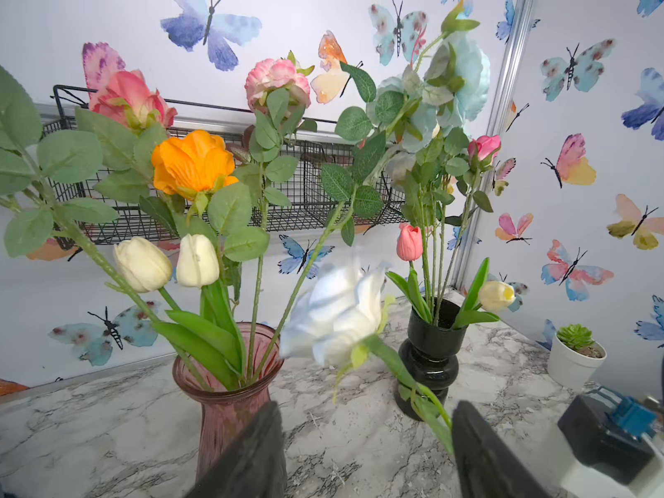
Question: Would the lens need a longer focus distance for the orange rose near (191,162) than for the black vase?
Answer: no

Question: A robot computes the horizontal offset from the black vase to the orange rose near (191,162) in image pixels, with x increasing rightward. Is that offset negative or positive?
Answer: negative

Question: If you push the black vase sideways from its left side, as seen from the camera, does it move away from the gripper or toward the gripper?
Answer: away from the gripper

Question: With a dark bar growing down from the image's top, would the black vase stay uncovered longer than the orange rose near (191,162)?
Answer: yes

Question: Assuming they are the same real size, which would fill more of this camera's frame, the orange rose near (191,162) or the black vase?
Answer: the orange rose

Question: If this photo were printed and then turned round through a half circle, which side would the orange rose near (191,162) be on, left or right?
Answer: right

